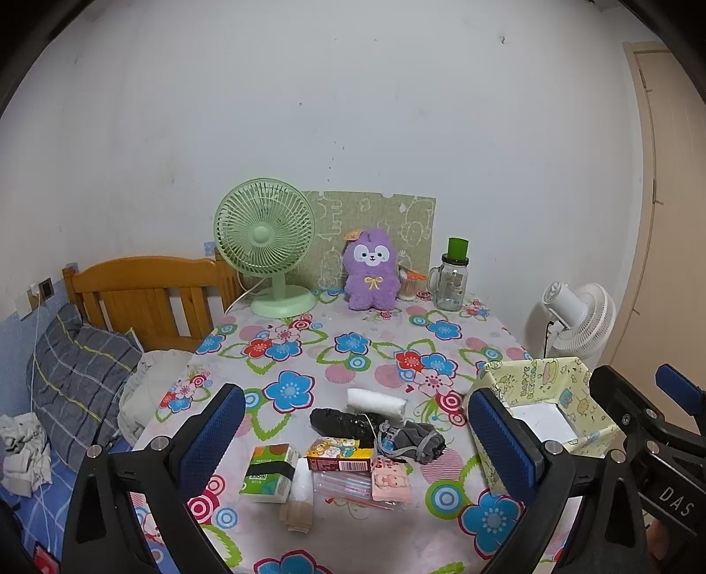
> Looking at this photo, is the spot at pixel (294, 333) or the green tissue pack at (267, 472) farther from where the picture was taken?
spot at pixel (294, 333)
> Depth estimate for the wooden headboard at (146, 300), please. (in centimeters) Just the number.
75.1
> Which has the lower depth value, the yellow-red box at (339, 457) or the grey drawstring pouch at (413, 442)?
yellow-red box
